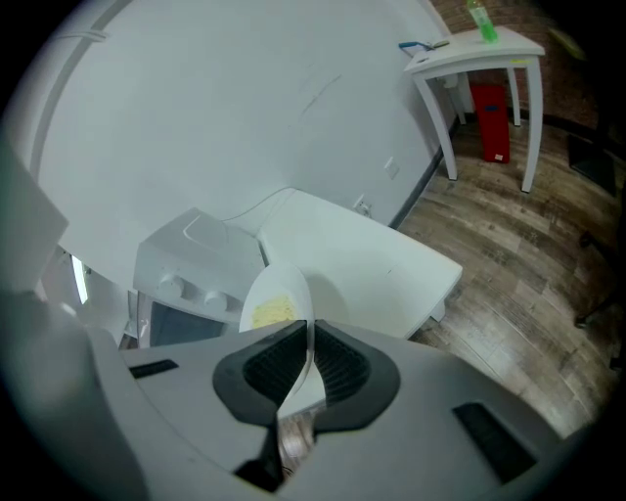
Pixel column 257, row 332 sits 8.2 cm from the camera.
From where the picture was taken, pixel column 429, row 238 is about 78.8 cm away.
Relative to the camera, pixel column 391, row 325 sits at a depth of 12.9 cm.
